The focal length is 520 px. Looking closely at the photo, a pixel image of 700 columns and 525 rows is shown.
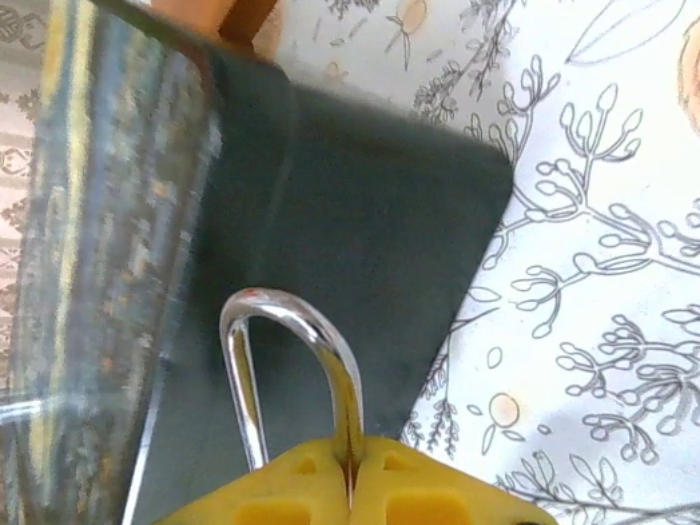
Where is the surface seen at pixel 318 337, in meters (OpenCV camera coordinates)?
(-0.005, 0.012, 0.082)

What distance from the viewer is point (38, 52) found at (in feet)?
1.51

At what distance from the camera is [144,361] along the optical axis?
0.10m

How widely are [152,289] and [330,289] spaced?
36mm

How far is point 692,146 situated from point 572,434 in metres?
0.07

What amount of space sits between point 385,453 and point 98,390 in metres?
0.08

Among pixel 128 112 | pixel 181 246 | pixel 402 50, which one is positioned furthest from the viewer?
pixel 402 50

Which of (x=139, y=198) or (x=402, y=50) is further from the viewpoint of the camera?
(x=402, y=50)

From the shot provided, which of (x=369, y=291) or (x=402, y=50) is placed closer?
(x=369, y=291)

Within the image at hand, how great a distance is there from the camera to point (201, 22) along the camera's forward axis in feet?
0.83

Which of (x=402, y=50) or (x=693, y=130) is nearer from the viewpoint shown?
(x=693, y=130)

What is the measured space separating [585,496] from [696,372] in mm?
38

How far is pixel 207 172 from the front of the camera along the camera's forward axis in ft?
0.28

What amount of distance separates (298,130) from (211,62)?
0.71 inches

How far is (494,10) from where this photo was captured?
5.70 inches

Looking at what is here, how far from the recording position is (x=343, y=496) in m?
0.07

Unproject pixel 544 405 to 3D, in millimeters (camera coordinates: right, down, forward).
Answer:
(48, 35, 128)

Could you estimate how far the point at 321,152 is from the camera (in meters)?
0.10

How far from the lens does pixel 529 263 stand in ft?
0.44

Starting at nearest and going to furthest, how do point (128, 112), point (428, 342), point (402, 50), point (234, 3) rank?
point (128, 112) < point (428, 342) < point (402, 50) < point (234, 3)

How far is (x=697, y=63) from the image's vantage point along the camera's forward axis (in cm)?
10.6

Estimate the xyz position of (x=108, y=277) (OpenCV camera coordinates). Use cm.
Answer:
(-5.8, 0.4, 12.5)

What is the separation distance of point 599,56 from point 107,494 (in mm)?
153
